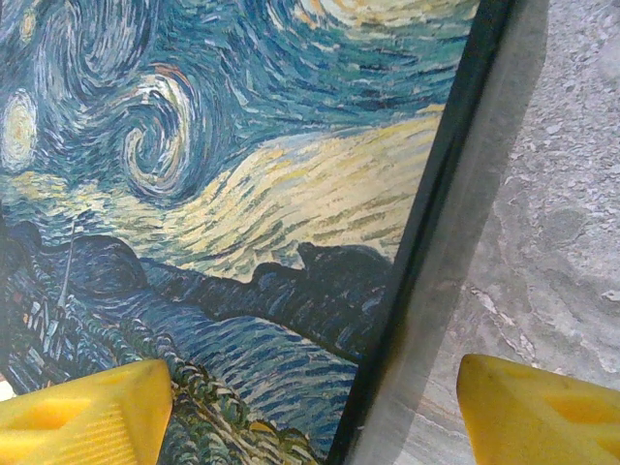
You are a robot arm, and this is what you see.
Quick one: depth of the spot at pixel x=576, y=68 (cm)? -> 12.2 centimeters
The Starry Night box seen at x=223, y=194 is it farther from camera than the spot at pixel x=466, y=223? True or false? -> false
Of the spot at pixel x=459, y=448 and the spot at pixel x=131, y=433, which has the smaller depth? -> the spot at pixel x=131, y=433
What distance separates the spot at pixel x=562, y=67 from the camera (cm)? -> 12.4 centimeters
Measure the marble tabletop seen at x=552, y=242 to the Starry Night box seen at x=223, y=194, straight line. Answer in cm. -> 10.8 centimeters
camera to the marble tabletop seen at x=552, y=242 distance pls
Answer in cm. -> 12.4 centimeters
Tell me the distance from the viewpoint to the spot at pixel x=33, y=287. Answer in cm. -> 13.1 centimeters
